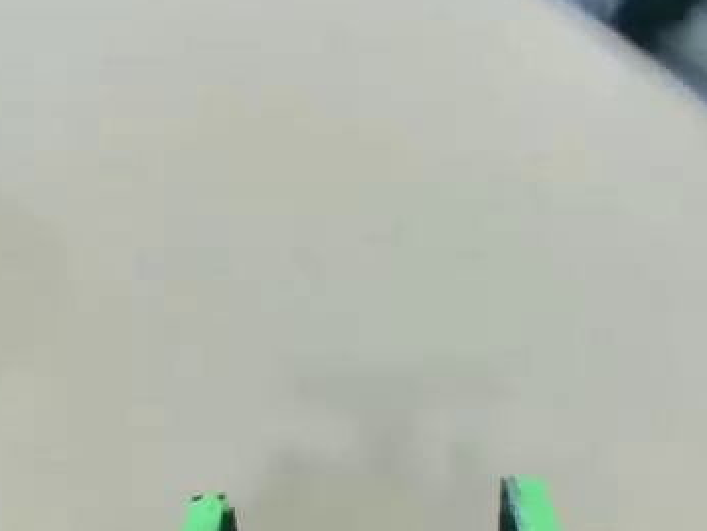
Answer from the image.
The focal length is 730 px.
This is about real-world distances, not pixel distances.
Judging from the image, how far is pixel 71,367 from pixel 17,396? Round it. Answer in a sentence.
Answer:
Pixel 17,396 lies at a distance from pixel 71,367 of about 3 centimeters.
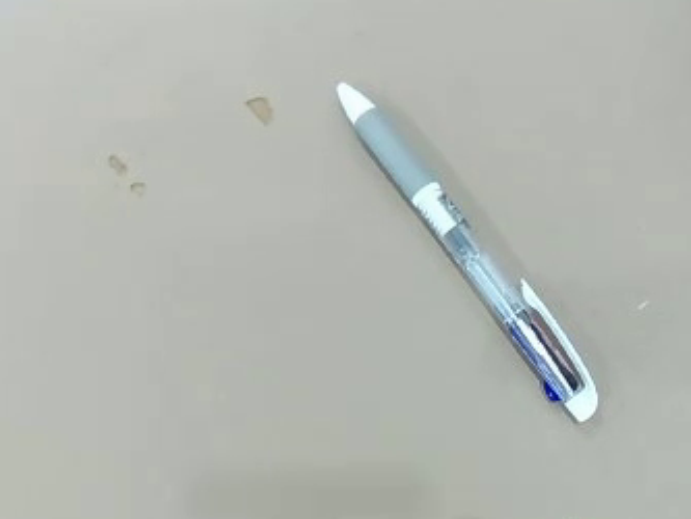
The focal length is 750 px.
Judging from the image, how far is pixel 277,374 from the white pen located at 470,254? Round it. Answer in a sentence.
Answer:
The white pen located at 470,254 lies at a distance from pixel 277,374 of about 8 centimeters.
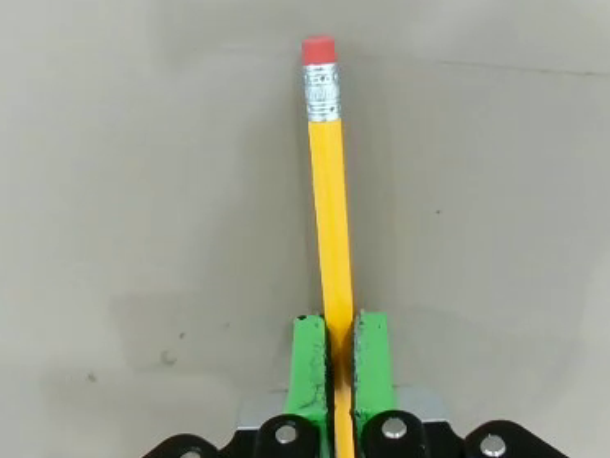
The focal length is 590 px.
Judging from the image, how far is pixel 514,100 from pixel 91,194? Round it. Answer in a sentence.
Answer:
Pixel 91,194 lies at a distance from pixel 514,100 of about 11 centimeters.
